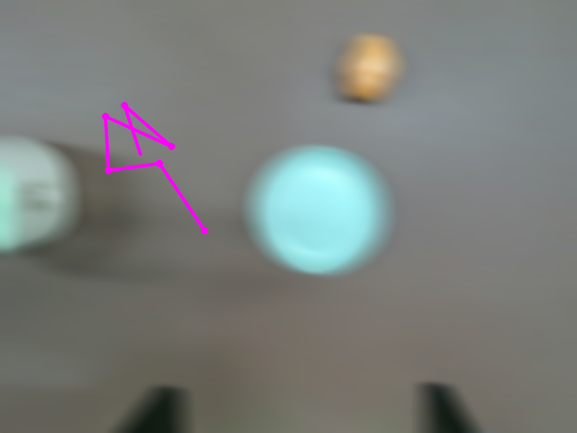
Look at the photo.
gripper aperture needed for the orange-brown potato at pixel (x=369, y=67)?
6.6 centimetres
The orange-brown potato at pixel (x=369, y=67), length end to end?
9.3 centimetres
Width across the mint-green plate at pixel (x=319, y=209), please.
19.9 centimetres
